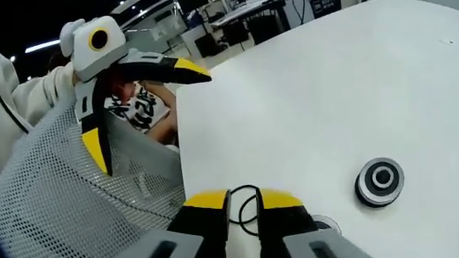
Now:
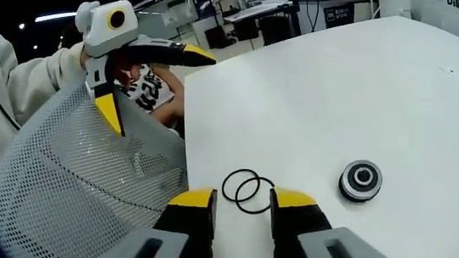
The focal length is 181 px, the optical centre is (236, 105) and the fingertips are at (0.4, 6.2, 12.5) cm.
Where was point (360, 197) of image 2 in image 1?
[380, 202]
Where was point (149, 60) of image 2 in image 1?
[140, 78]
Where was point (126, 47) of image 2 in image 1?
[116, 66]
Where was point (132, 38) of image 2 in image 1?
[121, 55]
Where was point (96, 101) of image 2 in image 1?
[82, 136]
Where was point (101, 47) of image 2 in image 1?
[89, 70]
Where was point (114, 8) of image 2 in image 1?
[95, 28]
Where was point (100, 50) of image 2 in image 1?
[88, 73]
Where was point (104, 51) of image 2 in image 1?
[93, 73]
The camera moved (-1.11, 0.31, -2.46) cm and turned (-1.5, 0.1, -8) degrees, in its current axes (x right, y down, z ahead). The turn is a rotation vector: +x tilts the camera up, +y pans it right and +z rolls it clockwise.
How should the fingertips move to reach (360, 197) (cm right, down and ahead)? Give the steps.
Match in image 1: (380, 202)
Lens distortion: too large to triangulate
Estimated depth ≈ 11.3 cm
Right of the camera ≈ 10.7 cm
Down from the camera ≈ 8.0 cm
From the fingertips = (right, down, depth) − fingertips = (10.7, 8.0, 11.3) − (0.4, 6.2, 12.5) = (10.3, 1.8, -1.2) cm
Between the fingers? no
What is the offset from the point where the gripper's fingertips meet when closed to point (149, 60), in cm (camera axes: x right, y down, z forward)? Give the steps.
Match in image 1: (140, 78)
Lens distortion: too large to triangulate
Estimated depth ≈ 22.6 cm
Right of the camera ≈ -12.2 cm
Down from the camera ≈ -6.2 cm
From the fingertips = (right, down, depth) − fingertips = (-12.2, -6.2, 22.6) − (0.4, 6.2, 12.5) = (-12.6, -12.4, 10.1) cm
Between the fingers? no
